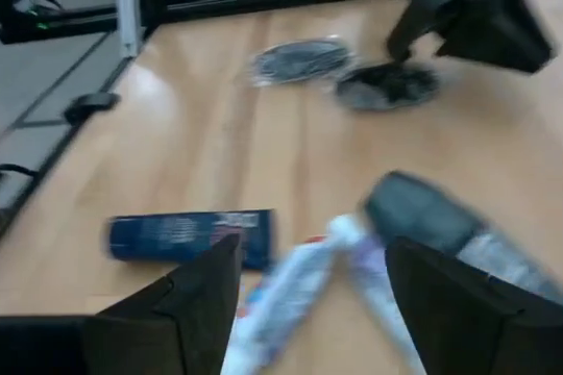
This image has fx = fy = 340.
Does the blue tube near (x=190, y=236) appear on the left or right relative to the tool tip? left
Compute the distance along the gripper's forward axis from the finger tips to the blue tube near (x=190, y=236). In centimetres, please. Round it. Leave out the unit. 9
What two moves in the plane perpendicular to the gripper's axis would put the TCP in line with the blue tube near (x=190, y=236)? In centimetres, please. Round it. left: 7 / down: 5
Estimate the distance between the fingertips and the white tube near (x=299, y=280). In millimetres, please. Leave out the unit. 87
